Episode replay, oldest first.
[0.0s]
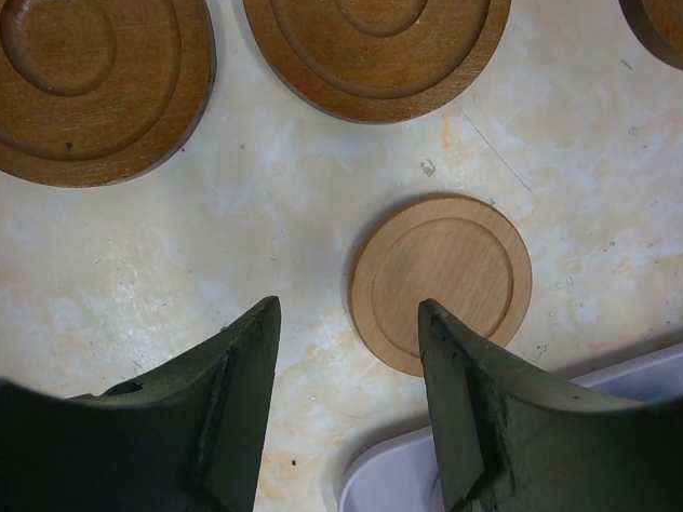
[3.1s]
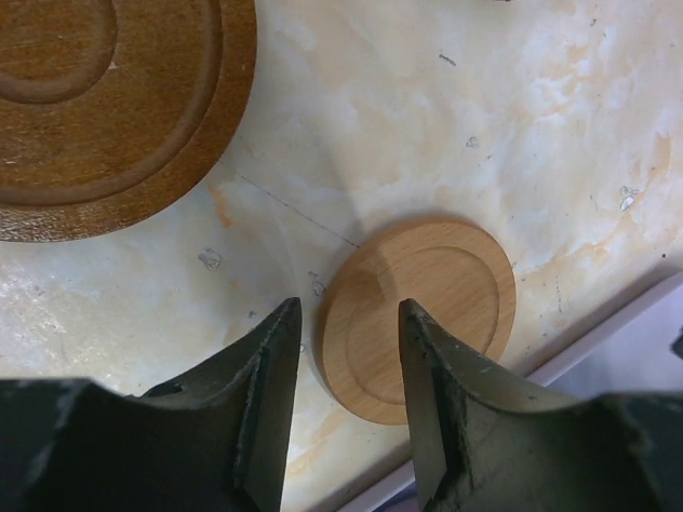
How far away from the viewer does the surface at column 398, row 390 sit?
17.3 cm.
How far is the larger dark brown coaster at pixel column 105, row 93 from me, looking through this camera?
10.7 cm.
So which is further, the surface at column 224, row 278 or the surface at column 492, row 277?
The surface at column 492, row 277.
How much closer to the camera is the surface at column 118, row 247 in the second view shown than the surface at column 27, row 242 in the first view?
5.2 cm.
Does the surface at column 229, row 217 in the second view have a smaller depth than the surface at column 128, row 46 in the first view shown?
Yes.
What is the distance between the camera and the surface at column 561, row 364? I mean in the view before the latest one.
22.2 cm.
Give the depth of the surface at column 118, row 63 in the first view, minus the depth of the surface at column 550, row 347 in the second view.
-4.6 cm.
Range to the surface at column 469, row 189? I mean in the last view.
16.3 cm.
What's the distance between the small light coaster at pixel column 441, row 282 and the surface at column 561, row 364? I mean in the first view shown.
8.7 cm.
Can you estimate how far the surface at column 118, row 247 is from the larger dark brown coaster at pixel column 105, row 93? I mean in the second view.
4.4 cm.
